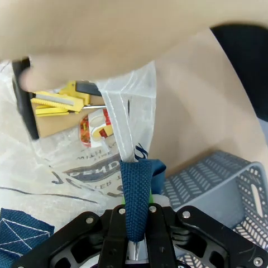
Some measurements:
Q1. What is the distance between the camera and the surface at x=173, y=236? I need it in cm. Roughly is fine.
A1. 10 cm.

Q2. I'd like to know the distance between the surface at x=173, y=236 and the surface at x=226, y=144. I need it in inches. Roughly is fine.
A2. 12 in.

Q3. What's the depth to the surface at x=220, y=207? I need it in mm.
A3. 379 mm.

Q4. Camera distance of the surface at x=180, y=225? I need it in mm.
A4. 94 mm.

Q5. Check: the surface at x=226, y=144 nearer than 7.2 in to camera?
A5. No.

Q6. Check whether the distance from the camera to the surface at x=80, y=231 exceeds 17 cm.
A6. No.

